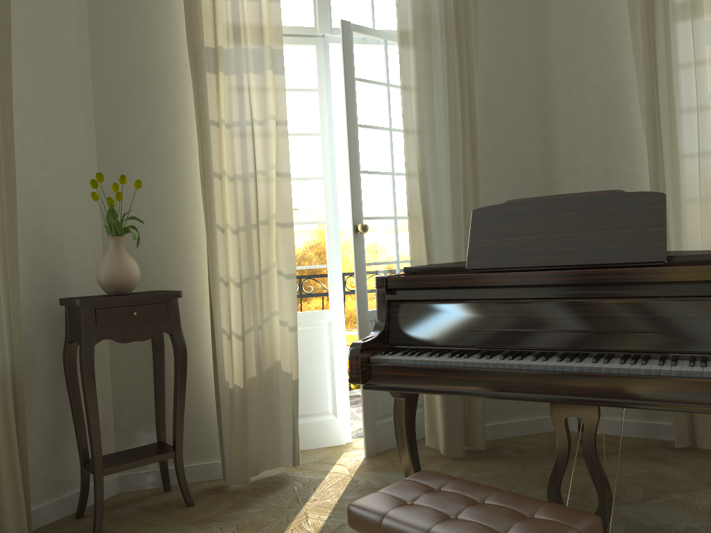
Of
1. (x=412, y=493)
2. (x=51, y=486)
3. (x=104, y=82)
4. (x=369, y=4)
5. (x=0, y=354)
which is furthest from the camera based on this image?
(x=369, y=4)

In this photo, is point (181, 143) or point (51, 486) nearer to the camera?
point (51, 486)

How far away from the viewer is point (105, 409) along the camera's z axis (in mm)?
3403

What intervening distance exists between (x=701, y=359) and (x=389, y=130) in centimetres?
254

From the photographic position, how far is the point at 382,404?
3907 millimetres

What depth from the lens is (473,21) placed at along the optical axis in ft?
12.4

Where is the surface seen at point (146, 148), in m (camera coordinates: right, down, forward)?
(-1.18, -0.67, 3.48)

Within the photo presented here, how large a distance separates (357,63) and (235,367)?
201cm

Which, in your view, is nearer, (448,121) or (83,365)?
(83,365)

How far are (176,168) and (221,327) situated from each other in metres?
0.95

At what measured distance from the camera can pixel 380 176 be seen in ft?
13.0

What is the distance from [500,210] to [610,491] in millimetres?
1188

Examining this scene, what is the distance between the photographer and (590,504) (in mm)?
2931

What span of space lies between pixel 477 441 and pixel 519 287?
174 centimetres

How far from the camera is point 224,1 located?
340 centimetres

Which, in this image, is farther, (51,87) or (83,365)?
(51,87)

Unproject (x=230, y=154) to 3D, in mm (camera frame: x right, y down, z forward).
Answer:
(-687, -618, 3394)

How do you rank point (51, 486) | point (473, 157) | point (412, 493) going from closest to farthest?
point (412, 493) < point (51, 486) < point (473, 157)

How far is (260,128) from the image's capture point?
137 inches

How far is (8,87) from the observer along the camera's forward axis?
281 cm

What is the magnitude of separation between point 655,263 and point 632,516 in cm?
134

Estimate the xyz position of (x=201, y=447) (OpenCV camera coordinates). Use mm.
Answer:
(-894, 1046, 3561)

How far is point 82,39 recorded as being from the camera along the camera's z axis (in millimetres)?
3372
